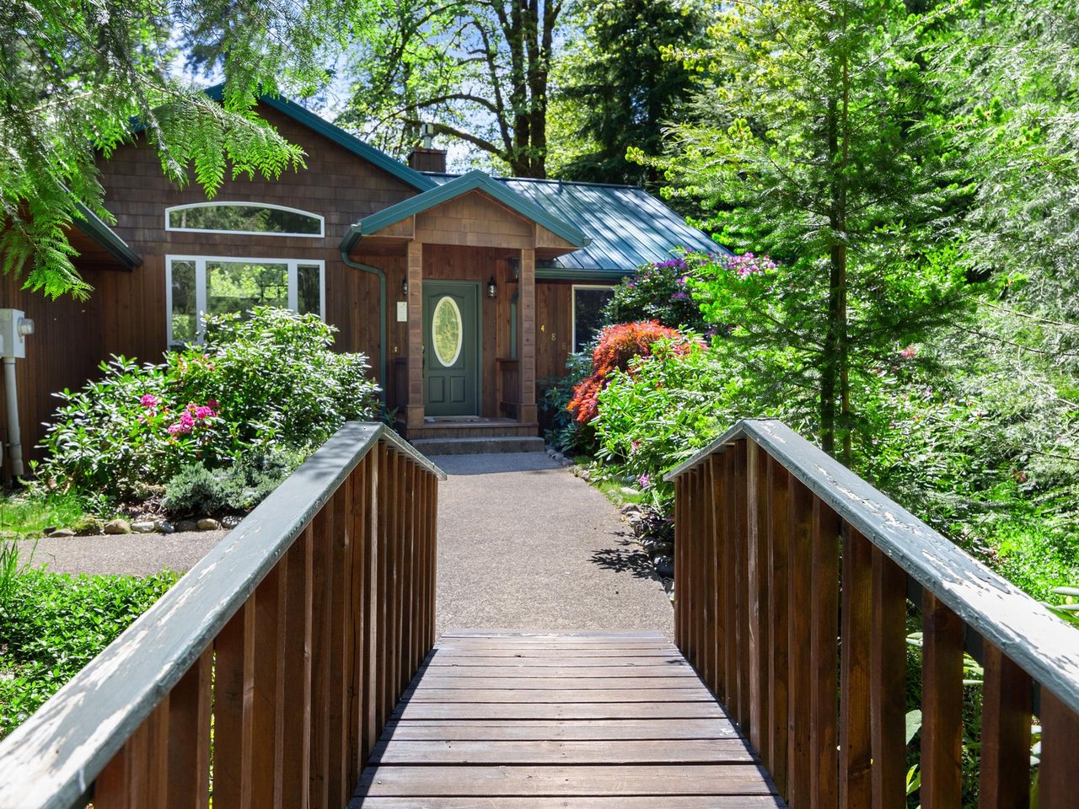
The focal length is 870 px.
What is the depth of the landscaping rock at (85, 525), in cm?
727.3
